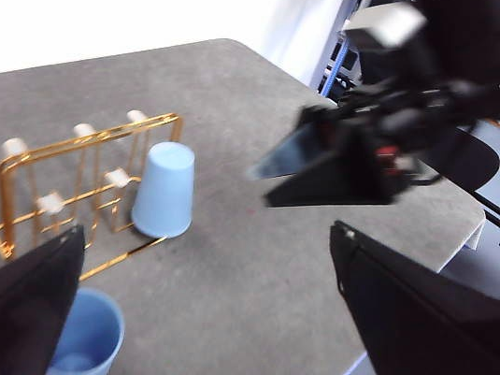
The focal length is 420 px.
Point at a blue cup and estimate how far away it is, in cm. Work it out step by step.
Pixel: (162, 210)
Opposite edges: (160, 237), (165, 142)
Size in the image = √((165 − 160)² + (237 − 142)²) = 95 px
Real size ≈ 13.3 cm
Depth = focal length × real size ÷ size in the image = 420 × 13.3 ÷ 95 = 58.8 cm
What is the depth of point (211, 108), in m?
0.90
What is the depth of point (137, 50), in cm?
103.3
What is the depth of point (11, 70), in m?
0.86
